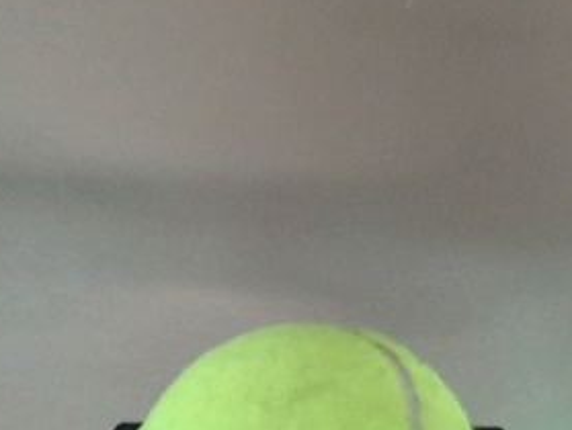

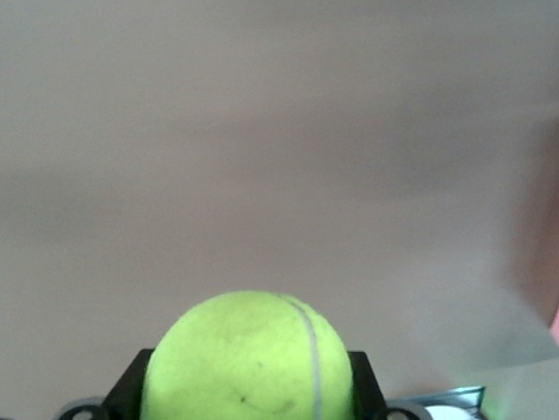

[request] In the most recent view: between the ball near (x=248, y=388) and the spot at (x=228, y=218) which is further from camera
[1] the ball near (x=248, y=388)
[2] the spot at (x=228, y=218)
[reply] 2
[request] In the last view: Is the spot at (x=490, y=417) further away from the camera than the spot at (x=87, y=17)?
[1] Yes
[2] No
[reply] 1
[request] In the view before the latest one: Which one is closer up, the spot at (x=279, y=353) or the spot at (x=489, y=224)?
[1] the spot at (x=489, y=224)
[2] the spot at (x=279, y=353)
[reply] 2
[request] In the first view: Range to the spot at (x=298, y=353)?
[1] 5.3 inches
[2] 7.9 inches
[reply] 1
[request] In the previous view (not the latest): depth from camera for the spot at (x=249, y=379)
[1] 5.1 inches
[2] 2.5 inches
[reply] 1
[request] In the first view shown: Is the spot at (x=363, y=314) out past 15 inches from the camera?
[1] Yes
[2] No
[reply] 2
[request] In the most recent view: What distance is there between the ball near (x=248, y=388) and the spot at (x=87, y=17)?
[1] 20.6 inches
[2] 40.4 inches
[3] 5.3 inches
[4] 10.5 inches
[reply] 4
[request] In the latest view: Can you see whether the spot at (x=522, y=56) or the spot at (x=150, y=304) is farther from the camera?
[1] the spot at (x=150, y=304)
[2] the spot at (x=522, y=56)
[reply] 1
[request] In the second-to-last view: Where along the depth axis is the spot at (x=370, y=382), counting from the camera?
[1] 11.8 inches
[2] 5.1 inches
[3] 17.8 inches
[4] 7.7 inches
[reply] 2
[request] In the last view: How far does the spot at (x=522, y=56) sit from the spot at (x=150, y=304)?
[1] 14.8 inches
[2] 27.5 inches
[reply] 1
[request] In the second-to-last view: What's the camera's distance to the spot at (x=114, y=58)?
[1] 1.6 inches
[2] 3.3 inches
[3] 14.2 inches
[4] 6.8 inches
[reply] 4
